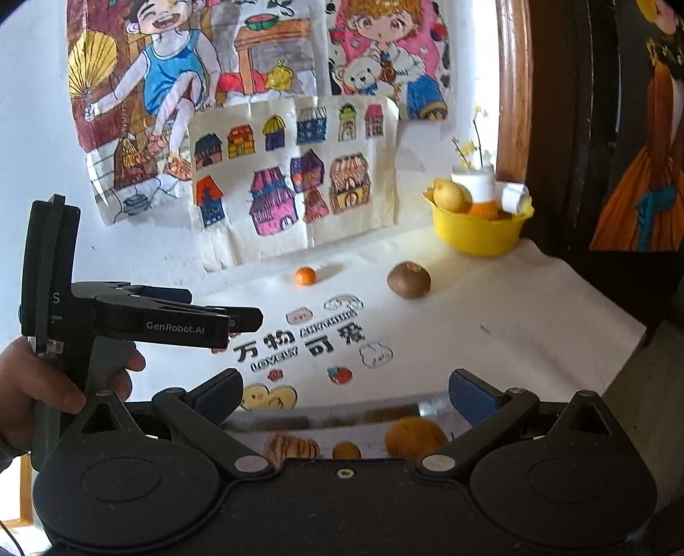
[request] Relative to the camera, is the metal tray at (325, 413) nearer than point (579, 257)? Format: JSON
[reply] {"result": true}
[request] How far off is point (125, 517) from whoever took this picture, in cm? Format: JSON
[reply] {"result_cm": 3.3}
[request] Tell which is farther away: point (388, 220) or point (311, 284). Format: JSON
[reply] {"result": "point (388, 220)"}
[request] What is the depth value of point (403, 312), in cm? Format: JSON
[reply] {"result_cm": 45.6}
